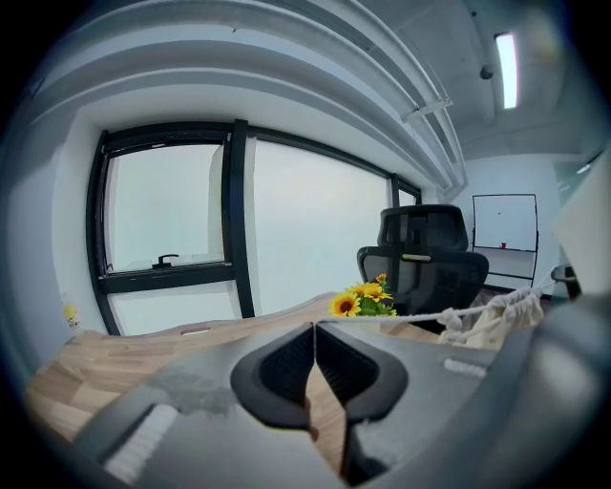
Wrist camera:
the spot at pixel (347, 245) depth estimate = 126.5 cm.
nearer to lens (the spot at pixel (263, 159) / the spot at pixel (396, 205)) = The spot at pixel (263, 159).
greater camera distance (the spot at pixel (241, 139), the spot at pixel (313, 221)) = The spot at pixel (313, 221).
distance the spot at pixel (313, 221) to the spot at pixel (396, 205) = 115.7 cm.
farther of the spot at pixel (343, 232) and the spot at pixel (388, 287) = The spot at pixel (343, 232).
